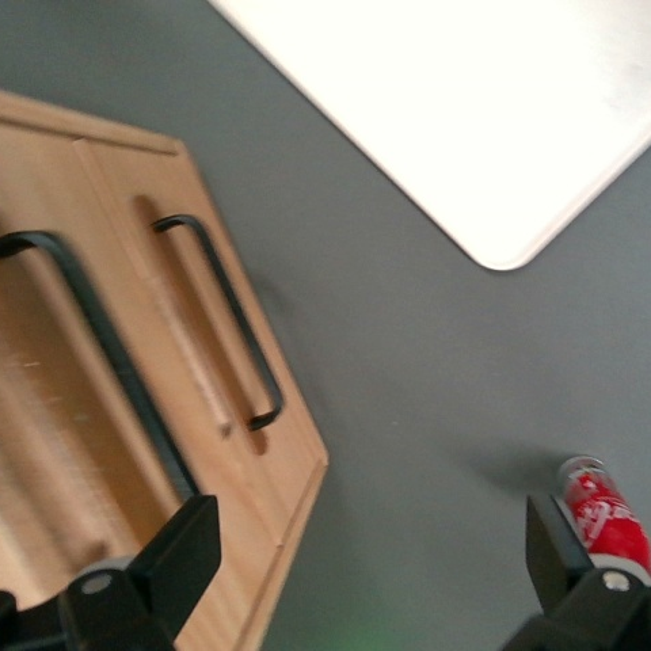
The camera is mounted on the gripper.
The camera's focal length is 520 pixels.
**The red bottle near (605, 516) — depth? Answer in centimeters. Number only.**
44.4

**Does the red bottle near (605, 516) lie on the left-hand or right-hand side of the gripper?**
right

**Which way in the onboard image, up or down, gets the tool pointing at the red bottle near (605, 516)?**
down

